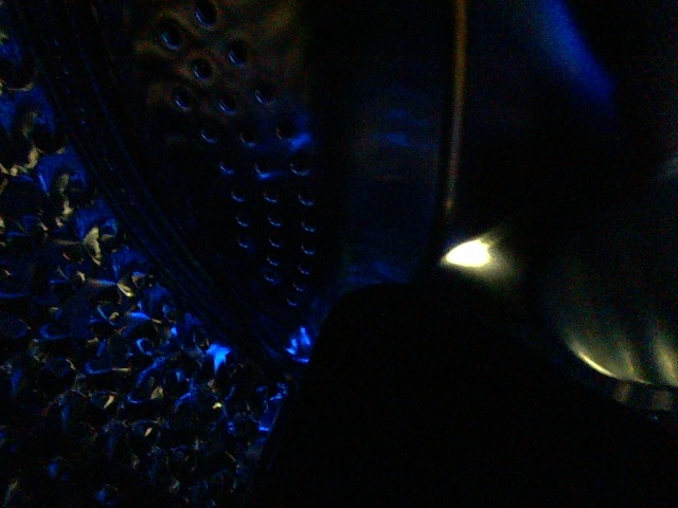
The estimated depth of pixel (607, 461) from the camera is 7.4 centimeters.
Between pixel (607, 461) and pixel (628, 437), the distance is 1.0 centimeters.
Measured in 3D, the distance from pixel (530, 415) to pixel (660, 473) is 5.4 centimeters.
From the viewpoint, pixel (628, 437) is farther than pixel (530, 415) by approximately 3.6 centimeters.
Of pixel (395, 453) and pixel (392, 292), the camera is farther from pixel (392, 292).
